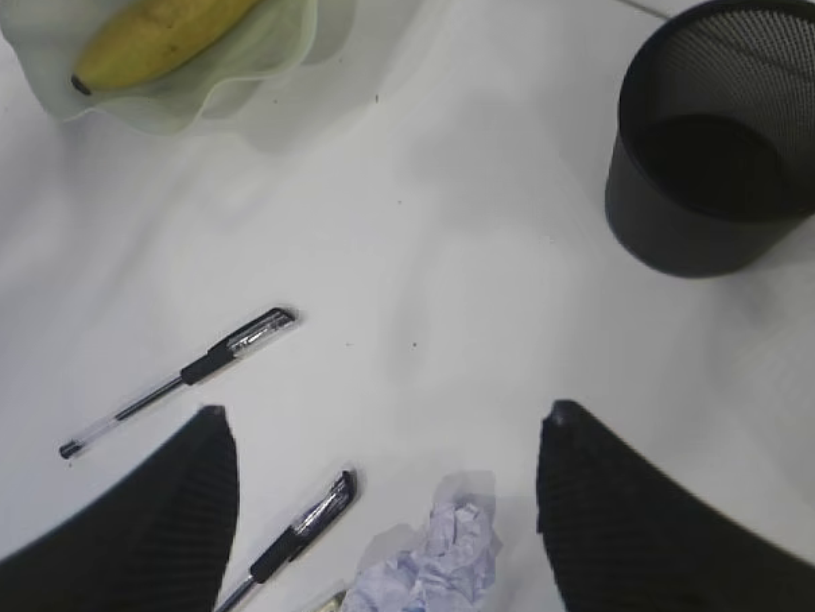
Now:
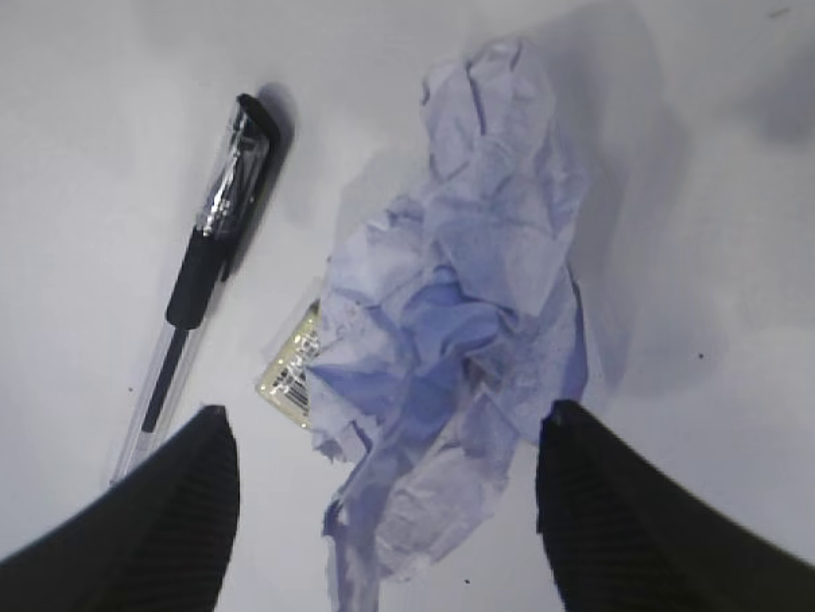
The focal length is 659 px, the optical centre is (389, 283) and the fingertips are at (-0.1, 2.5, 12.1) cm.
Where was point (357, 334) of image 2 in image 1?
out of view
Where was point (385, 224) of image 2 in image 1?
[395, 566]
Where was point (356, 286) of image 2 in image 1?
[369, 593]
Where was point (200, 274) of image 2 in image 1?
[279, 548]
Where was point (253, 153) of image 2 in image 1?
[338, 500]
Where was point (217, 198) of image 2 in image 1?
[310, 515]
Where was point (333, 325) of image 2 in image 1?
[350, 610]
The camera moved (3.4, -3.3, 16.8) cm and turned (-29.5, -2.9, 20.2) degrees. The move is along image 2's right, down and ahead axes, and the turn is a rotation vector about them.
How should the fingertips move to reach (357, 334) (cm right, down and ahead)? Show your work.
Match in image 1: out of view, so can't triangulate
Depth ≈ 15.2 cm
Right of the camera = (x − centre x) × depth ÷ focal length = (357 − 389) × 15.2 ÷ 659 = -0.7 cm
Down from the camera = (y − centre y) × depth ÷ focal length = (334 − 283) × 15.2 ÷ 659 = 1.2 cm
Offset = (right, down, depth) − fingertips = (-0.7, 1.2, 15.2) − (-0.1, 2.5, 12.1) = (-0.6, -1.3, 3.1) cm
Between the fingers? no
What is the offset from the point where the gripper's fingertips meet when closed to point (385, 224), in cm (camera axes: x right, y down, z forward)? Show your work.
Match in image 1: (395, 566)
Lens distortion: small
With the camera's turn undone = (395, 566) rotated by (29.5, 2.9, -20.2) degrees = (460, 194)
Disparity in x = 460 − 385 = 75 px
Pixels from centre = 460 − 389 = 71 px
Depth = (focal length × move right − pixels from centre × move ahead) ÷ disparity = (659 × 3.4 − 71 × 16.8) ÷ 75 = (2240.6 − 1192.8) ÷ 75 = 1047.8 ÷ 75 = 14.0 cm
Right of the camera = (x − centre x) × depth ÷ focal length = (385 − 389) × 14.0 ÷ 659 = -0.1 cm
Down from the camera = (y − centre y) × depth ÷ focal length = (224 − 283) × 14.0 ÷ 659 = -1.3 cm
Offset = (right, down, depth) − fingertips = (-0.1, -1.3, 14.0) − (-0.1, 2.5, 12.1) = (0.0, -3.8, 1.9) cm
Between the fingers? no
